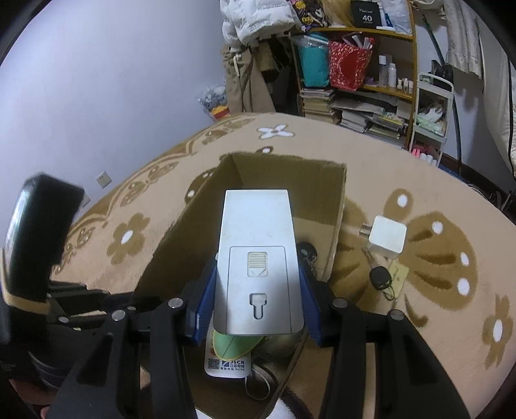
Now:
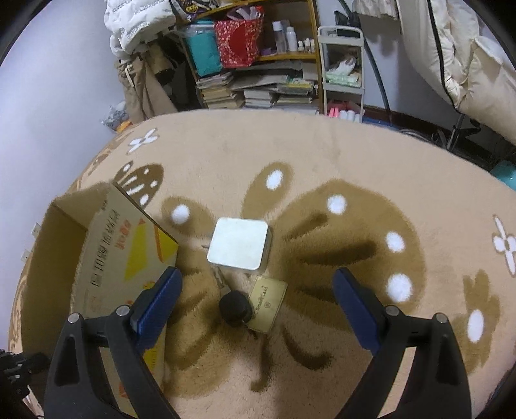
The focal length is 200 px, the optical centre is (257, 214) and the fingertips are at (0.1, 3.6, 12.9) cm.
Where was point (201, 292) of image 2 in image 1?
[354, 263]
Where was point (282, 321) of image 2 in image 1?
[404, 291]
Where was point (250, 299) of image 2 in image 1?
[389, 273]
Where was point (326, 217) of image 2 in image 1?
[431, 233]
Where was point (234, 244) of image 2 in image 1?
[387, 234]
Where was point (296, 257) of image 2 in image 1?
[415, 253]
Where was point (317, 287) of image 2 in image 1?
[424, 274]
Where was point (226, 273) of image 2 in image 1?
[372, 253]
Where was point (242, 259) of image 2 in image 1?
[392, 244]
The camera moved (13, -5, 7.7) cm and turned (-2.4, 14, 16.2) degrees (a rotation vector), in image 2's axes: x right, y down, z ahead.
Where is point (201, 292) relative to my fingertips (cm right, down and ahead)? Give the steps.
In image 1: (354, 263)
Lens distortion: too large to triangulate
Depth ≈ 17.3 cm
Right of the camera ≈ -5.3 cm
Down from the camera ≈ 7.4 cm
Offset = (right, down, depth) − fingertips = (-5.3, 7.4, 17.3) − (0.1, 3.6, 12.9) = (-5.4, 3.8, 4.4) cm
Is that point where the fingertips would close? no
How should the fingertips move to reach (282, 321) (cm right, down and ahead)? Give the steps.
In image 1: (404, 291)
Lens distortion: significant, but it mostly cancels in the depth
Without the rotation = (404, 291) rotated by (2.4, -14, -16.2) degrees = (350, 241)
Parallax in y = 241 − 321 = -80 px
Pixels from centre = 241 − 214 = 27 px
Depth = (focal length × move down − pixels from centre × move ahead) / parallax = (200 × (-5) − 27 × 7.7) / (-80) = (-1000 − 207.9) / (-80) = -1207.9 / (-80) = 15.1 cm
Right of the camera ≈ 2.1 cm
Down from the camera ≈ 9.2 cm
Offset = (right, down, depth) − fingertips = (2.1, 9.2, 15.1) − (0.1, 3.6, 12.9) = (2.0, 5.6, 2.2) cm
Is that point where the fingertips would close? no
